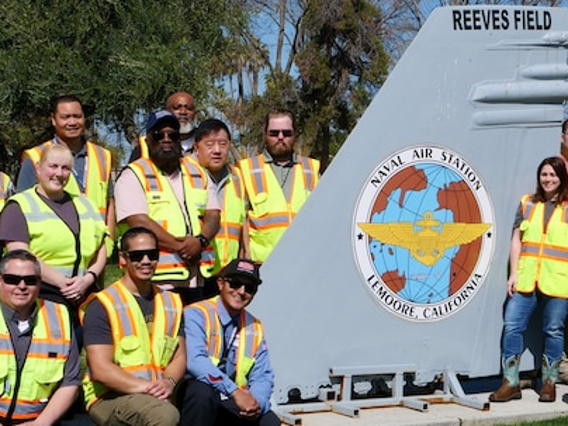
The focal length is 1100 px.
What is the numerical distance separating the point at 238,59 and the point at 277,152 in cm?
1228

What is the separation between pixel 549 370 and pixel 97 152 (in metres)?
3.43

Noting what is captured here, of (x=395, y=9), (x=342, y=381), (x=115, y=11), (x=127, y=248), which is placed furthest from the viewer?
(x=395, y=9)

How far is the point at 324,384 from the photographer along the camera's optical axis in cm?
722

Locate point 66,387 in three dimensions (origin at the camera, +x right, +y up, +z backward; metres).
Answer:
(-1.06, -0.86, -5.61)

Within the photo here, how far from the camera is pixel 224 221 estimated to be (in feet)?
22.9

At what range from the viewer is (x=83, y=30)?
625 inches

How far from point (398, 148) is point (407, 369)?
1.50 metres

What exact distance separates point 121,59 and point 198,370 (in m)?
10.4

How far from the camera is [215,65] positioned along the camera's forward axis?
58.6 ft

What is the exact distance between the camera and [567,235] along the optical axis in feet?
24.5

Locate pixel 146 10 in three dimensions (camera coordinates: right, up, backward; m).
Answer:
(-1.91, 2.85, -15.87)

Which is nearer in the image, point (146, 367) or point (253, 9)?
point (146, 367)

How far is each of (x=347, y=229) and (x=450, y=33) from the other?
1.54 m

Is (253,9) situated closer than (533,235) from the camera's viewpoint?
No

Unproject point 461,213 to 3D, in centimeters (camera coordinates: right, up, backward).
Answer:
(123, 0, -755)

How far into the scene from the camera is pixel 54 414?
5.54 m

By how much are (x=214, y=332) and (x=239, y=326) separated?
170mm

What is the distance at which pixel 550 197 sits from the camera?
24.7 ft

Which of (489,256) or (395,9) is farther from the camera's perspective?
(395,9)

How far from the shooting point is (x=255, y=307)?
706 centimetres

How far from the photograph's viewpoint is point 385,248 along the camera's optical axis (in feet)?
23.9

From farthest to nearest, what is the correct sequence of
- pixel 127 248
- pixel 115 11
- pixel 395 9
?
pixel 395 9 → pixel 115 11 → pixel 127 248
